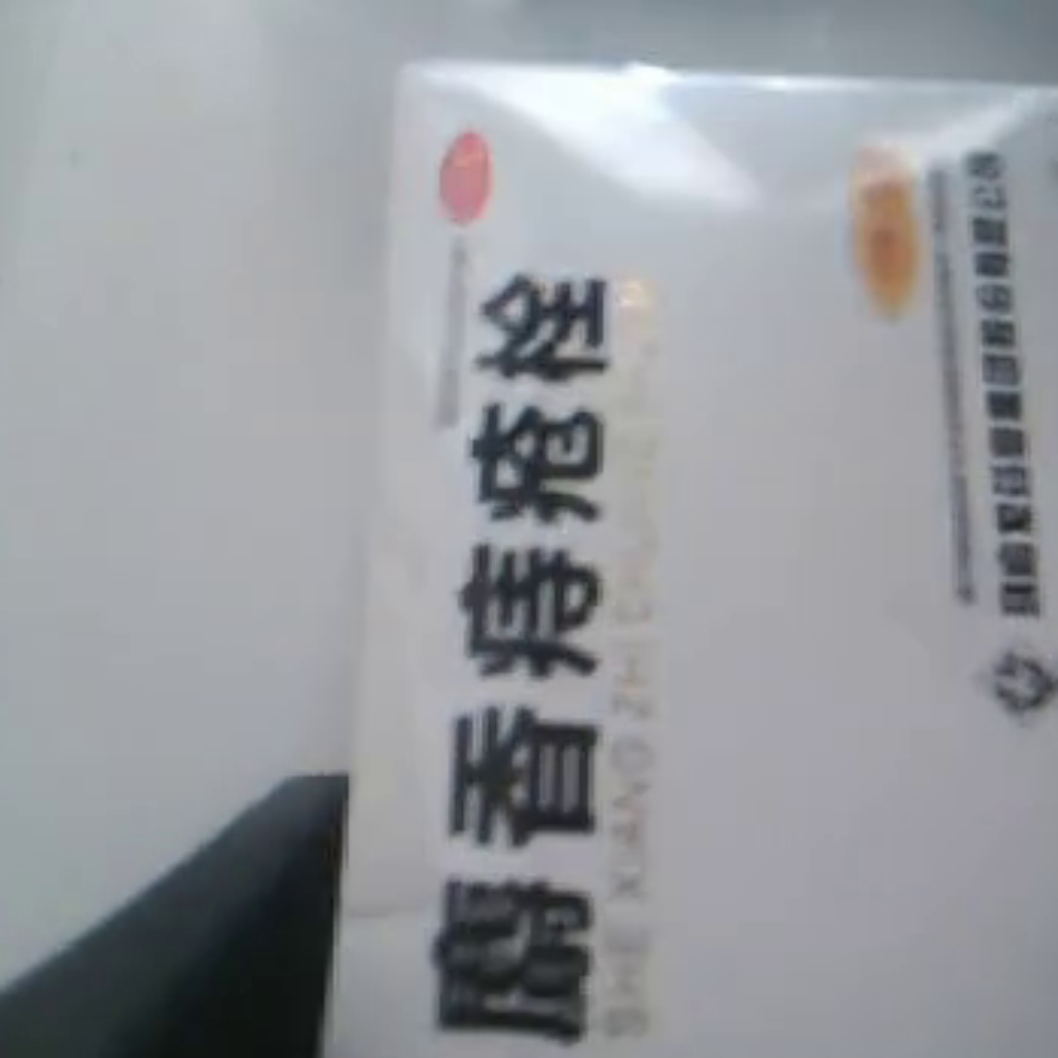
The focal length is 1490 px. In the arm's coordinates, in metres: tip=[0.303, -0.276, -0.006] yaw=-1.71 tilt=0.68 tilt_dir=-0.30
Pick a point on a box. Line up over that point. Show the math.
Box: pixel (738, 586)
Spot straight below the gripper: (751, 888)
Gap right in the image ≈ -0.005 m
Gap up in the image ≈ 0.017 m
Image right, in the arm's axes = (cos(yaw), sin(yaw)) = (cos(-1.71), sin(-1.71)) = (-0.139, -0.990)
Image up, in the arm's axes = (-sin(yaw), cos(yaw)) = (0.990, -0.139)
Move = gap right · image right + gap up · image up = -0.005 · (-0.139, -0.990) + 0.017 · (0.990, -0.139) = (0.018, 0.003) m
New position = tip + move = (0.303, -0.276) + (0.018, 0.003) = (0.321, -0.273) m
Distance to move = √(0.018² + 0.003²) = 0.018 m
Lined up already (within 0.02 m)? 0.018 < 0.02, so yes
